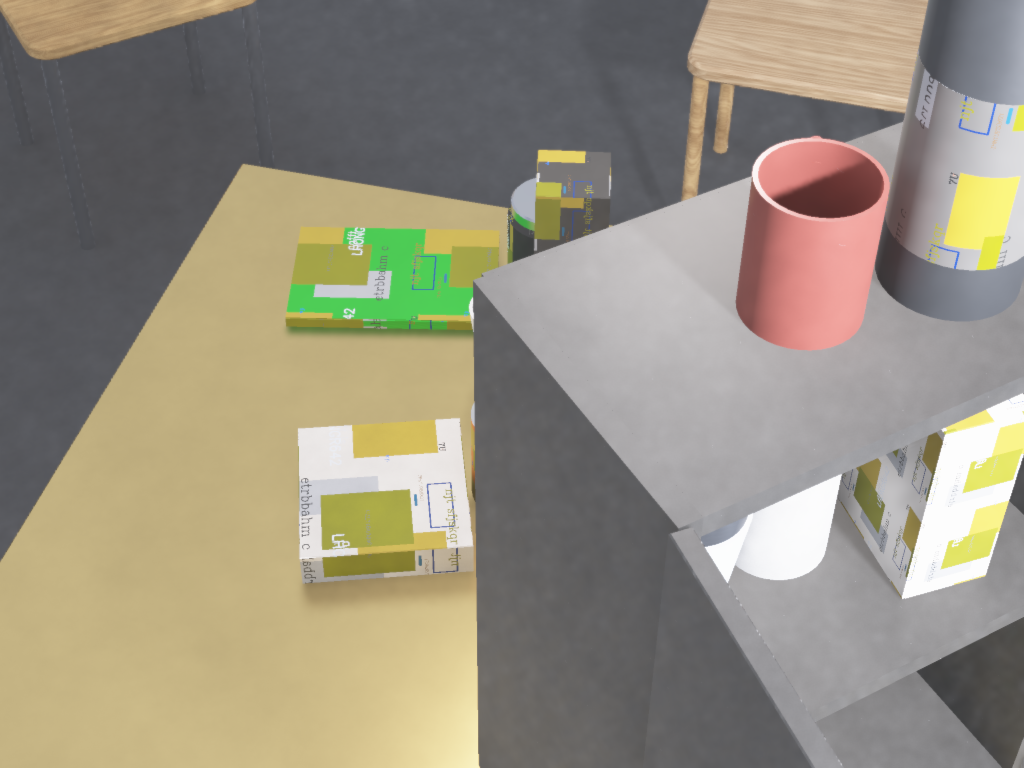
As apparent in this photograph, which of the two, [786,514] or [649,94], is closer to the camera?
[786,514]

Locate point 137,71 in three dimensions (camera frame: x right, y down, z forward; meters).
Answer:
(-0.816, -0.681, 3.742)

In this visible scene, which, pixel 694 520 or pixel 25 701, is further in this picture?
pixel 25 701

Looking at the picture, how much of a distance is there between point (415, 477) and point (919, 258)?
692 mm

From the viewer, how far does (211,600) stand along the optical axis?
1.530m

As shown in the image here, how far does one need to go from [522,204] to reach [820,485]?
2.348ft

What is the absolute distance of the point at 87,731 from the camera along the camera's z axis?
1.431 m

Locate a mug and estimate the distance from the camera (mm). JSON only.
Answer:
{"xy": [807, 256], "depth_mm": 952}

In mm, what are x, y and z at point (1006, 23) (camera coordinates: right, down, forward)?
(253, -184, 879)

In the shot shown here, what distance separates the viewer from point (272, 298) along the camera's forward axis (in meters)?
1.820

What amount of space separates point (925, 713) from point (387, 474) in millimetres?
523

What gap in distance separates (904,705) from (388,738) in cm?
43.2

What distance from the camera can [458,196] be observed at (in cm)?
343.7

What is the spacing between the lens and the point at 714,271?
3.446ft

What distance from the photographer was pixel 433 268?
6.031ft

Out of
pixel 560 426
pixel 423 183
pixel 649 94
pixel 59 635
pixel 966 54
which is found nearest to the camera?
pixel 966 54

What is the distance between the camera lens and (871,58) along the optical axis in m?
2.981

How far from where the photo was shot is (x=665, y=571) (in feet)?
3.018
